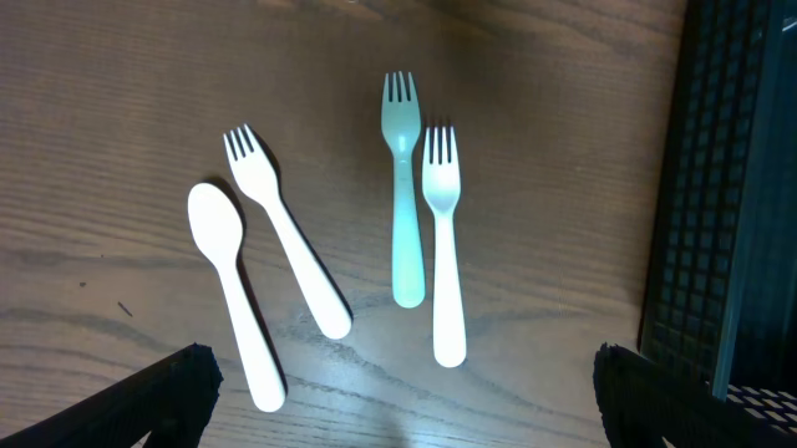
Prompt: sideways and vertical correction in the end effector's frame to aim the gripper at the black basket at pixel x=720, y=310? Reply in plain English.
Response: Move the gripper 0.166 meters right and 0.059 meters down.

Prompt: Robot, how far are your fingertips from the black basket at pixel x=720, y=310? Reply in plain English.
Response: 0.201 meters in a straight line.

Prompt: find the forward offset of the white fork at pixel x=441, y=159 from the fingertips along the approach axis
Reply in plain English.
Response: Approx. 0.195 meters.

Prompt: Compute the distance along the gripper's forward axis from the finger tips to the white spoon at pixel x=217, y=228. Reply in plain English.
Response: About 0.172 meters along the axis.

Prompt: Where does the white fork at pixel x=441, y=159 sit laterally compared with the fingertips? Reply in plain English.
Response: Something like 0.027 meters right.

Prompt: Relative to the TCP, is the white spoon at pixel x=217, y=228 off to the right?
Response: No.

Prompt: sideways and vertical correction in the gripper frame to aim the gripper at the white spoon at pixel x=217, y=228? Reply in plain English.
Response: The in-plane displacement from the gripper axis to the white spoon at pixel x=217, y=228 amounts to 0.124 meters left and 0.049 meters down.

